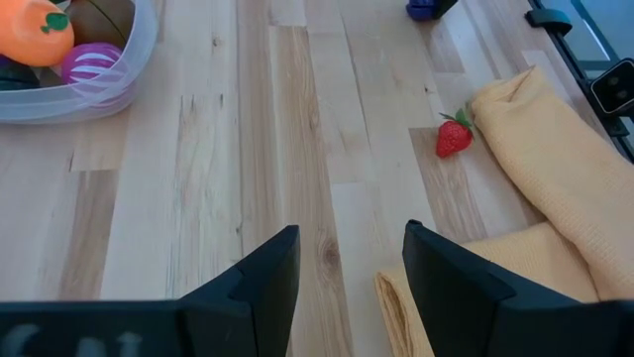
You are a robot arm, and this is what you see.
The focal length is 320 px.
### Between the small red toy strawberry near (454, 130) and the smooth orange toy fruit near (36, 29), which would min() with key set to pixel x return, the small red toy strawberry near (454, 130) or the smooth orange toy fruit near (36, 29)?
the smooth orange toy fruit

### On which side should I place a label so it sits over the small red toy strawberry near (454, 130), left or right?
right

